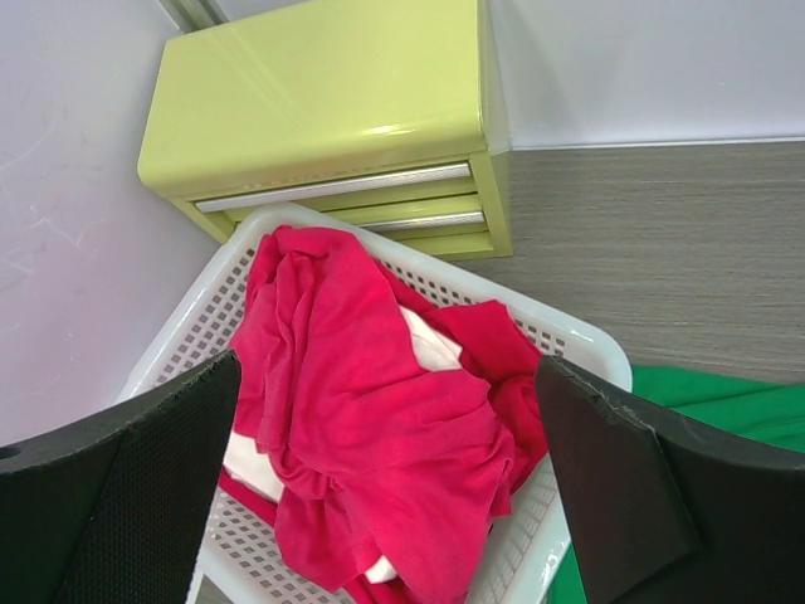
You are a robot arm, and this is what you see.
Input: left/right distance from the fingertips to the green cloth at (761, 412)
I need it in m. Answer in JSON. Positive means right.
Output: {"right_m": 0.260}
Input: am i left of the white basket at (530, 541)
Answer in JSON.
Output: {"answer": true}
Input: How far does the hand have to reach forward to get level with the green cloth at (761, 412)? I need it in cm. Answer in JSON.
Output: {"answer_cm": 8.1}
